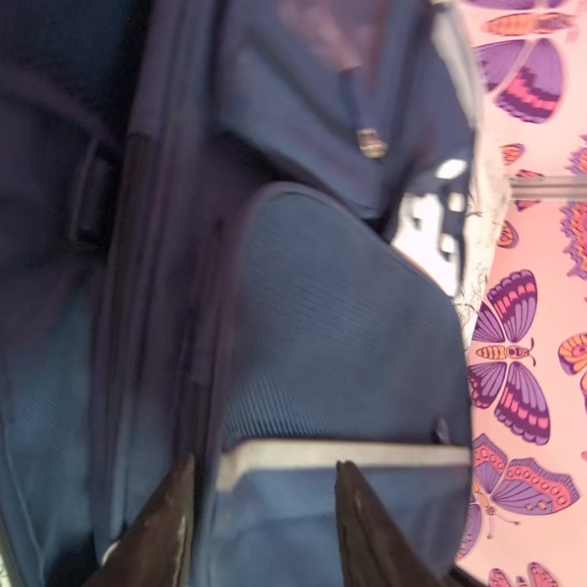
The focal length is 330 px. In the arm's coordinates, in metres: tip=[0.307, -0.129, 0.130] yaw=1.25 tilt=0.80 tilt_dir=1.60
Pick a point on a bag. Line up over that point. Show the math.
Bag: at (322, 335)
Spot straight below the gripper: (225, 453)
Offset right in the image ≈ 0.055 m
Offset up in the image ≈ 0.021 m
Image right, in the arm's axes = (cos(yaw), sin(yaw)) = (cos(1.25), sin(1.25)) = (0.315, 0.949)
Image up, in the arm's axes = (-sin(yaw), cos(yaw)) = (-0.949, 0.315)
Move = offset right × image right + offset up × image up = 0.055 × (0.315, 0.949) + 0.021 × (-0.949, 0.315) = (-0.003, 0.059) m
Target = tip + move = (0.307, -0.129) + (-0.003, 0.059) = (0.304, -0.070) m
Length of the move = √((-0.003)² + 0.059²) = 0.059 m
Lined up to begin with (within 0.02 m)? 0.059 ≥ 0.02, so no
